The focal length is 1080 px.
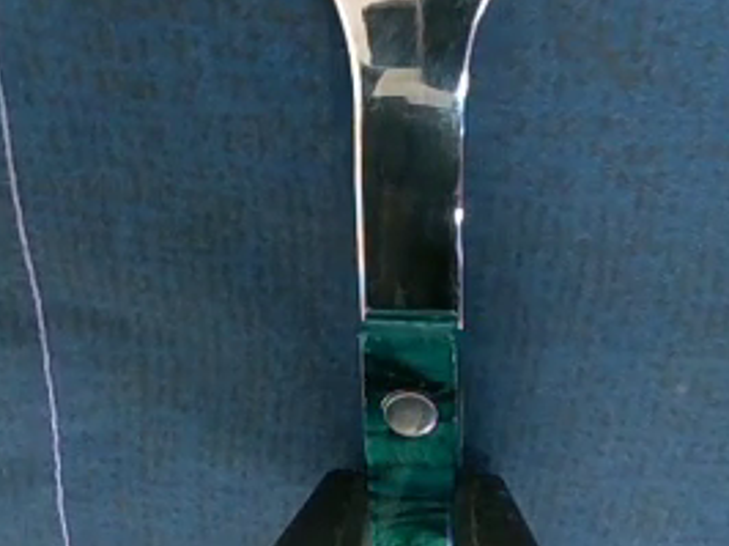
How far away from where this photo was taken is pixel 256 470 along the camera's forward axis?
15.2 centimetres

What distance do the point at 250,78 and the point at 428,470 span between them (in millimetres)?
52

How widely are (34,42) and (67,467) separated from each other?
62 millimetres

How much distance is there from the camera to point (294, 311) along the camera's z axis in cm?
13.9

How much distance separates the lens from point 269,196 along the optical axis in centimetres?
13.1

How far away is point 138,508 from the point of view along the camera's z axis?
0.16 meters

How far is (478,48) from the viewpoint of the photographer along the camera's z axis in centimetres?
11.9

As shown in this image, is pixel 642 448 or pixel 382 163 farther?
pixel 642 448

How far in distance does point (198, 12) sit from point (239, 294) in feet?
0.12

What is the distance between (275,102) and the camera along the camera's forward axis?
0.410ft

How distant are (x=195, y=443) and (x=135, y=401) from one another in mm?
10

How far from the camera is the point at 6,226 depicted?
13.9cm

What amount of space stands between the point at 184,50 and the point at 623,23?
4.8cm

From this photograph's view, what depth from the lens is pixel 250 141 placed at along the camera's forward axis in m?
0.13

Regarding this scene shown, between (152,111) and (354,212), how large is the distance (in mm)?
26

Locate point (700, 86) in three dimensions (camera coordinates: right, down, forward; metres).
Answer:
(0.037, -0.020, 0.117)

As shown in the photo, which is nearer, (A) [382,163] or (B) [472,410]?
(A) [382,163]

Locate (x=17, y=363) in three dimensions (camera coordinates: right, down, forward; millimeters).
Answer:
(-47, 12, 149)

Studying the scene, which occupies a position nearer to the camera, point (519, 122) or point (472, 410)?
point (519, 122)

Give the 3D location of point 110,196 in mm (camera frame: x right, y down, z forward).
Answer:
(-30, -9, 134)

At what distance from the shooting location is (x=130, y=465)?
155 millimetres
